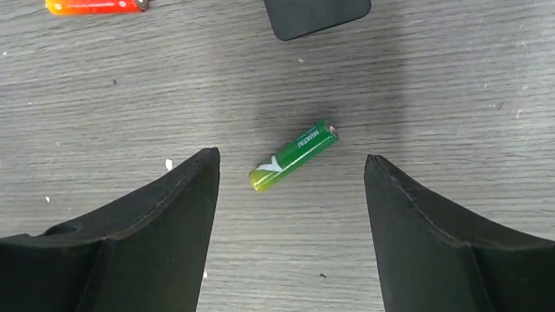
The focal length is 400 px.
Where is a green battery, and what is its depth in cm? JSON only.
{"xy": [293, 154], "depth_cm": 15.9}
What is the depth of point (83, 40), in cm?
17.5
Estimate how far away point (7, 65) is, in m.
0.19
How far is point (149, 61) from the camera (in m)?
0.17
